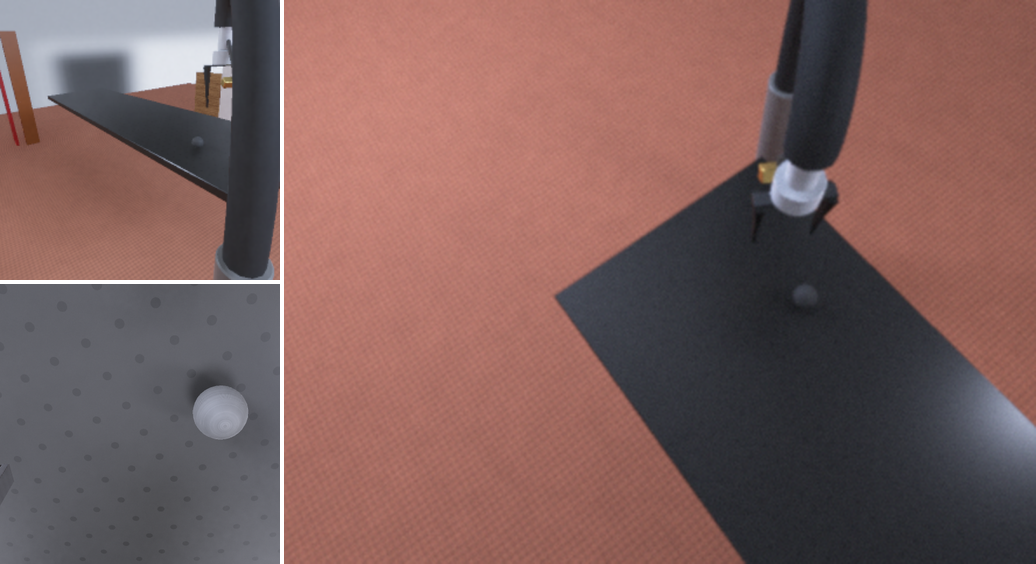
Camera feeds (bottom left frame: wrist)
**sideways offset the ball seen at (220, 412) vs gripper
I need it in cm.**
5.0 centimeters to the right

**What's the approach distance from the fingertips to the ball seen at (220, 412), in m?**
~0.124 meters

